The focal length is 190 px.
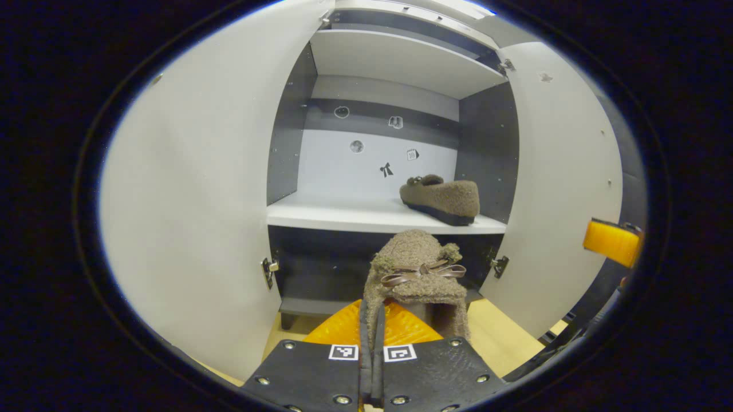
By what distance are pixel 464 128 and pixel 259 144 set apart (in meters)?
0.61

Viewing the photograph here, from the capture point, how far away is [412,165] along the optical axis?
552 millimetres

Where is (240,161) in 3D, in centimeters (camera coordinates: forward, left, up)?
(16.8, 14.5, 6.3)

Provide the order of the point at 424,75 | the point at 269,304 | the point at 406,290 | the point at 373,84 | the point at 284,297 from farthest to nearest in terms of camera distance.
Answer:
the point at 373,84, the point at 424,75, the point at 284,297, the point at 269,304, the point at 406,290

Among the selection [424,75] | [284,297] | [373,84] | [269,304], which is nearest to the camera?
[269,304]

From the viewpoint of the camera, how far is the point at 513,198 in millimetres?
324

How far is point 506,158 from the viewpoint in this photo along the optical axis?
34.3 cm

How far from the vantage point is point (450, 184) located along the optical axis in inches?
12.07

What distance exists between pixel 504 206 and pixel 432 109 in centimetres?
42.3

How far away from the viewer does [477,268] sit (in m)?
0.41

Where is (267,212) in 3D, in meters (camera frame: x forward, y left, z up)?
(0.273, 0.165, -0.006)

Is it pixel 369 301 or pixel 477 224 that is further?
pixel 477 224

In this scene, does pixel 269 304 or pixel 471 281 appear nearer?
pixel 269 304

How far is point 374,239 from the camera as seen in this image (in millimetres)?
573

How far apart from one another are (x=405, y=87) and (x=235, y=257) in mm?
670

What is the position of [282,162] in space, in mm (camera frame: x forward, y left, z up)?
(352, 181, 114)

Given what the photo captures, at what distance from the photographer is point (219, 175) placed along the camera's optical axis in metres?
0.13

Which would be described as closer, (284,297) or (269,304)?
(269,304)

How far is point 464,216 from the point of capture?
0.29 m

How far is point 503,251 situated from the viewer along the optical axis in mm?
329

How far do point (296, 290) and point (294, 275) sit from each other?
0.06m

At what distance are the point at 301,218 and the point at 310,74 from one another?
17.55 inches

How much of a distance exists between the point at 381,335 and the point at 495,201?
46.0cm
